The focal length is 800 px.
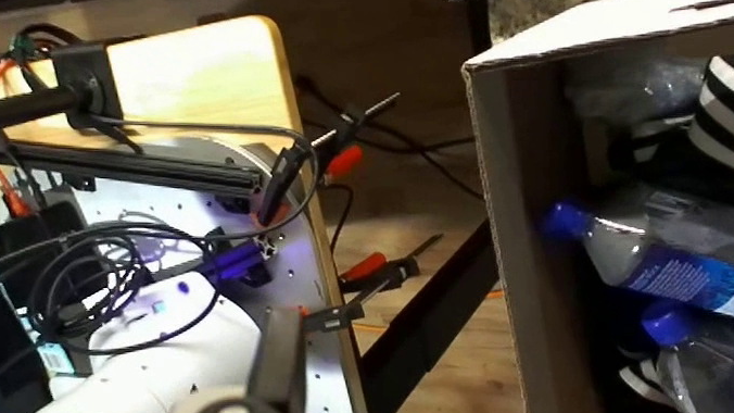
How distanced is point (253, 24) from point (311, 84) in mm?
1127

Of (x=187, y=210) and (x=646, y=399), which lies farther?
(x=187, y=210)

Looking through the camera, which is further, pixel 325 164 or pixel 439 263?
pixel 439 263

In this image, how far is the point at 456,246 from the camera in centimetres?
182.0

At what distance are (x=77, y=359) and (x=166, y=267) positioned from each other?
13.4cm

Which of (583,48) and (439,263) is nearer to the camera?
(583,48)

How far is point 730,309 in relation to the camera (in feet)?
1.758

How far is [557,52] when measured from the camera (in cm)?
44.1

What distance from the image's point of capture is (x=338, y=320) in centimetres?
79.4

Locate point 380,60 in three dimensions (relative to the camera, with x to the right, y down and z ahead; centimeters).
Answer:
(3.0, -31.9, 177.6)

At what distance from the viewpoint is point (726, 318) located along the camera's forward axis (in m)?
0.579

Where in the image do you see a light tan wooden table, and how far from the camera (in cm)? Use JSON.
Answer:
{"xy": [209, 73], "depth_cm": 78.6}

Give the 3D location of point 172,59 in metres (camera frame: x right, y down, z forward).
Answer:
(-0.192, -0.144, 0.801)

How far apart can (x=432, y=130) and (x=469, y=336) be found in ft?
1.643

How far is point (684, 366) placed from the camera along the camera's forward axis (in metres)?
0.560

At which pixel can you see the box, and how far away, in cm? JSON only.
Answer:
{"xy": [529, 307], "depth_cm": 54.6}

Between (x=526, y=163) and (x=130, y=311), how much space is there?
485 mm

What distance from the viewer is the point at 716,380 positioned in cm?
55.4

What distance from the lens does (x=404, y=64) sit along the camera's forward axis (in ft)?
5.762
